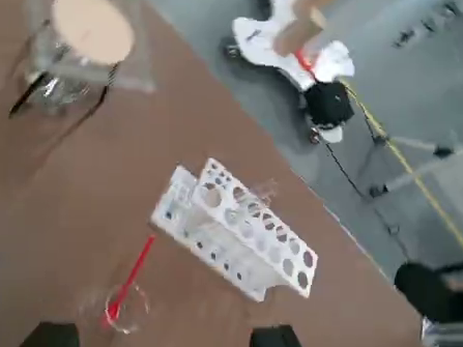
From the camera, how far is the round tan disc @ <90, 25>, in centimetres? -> approx. 39.7 cm
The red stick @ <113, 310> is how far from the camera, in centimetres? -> approx. 46.5 cm
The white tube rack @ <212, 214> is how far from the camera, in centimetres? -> approx. 47.4 cm
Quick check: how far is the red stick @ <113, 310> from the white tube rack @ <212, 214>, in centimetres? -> approx. 16.0 cm
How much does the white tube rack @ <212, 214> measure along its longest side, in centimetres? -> approx. 24.4 cm
